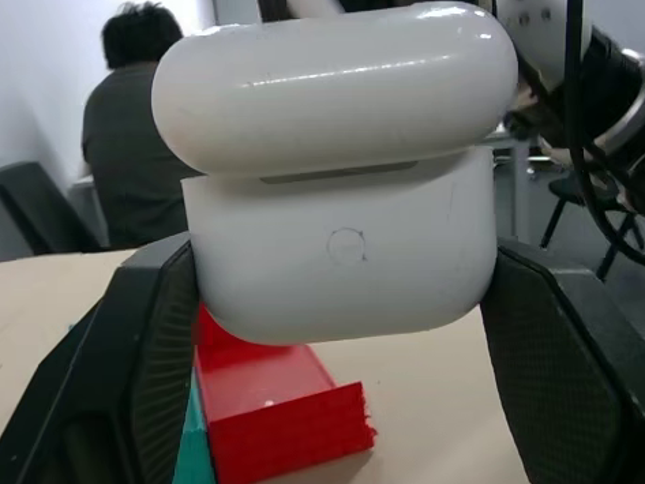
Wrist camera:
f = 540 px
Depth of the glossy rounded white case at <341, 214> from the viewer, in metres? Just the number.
0.08

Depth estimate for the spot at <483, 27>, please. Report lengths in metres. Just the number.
0.08

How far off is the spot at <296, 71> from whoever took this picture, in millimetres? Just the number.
75

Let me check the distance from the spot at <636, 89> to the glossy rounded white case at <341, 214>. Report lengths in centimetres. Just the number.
28

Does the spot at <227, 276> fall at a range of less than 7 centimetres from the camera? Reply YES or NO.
NO.

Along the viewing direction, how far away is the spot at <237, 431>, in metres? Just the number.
0.24

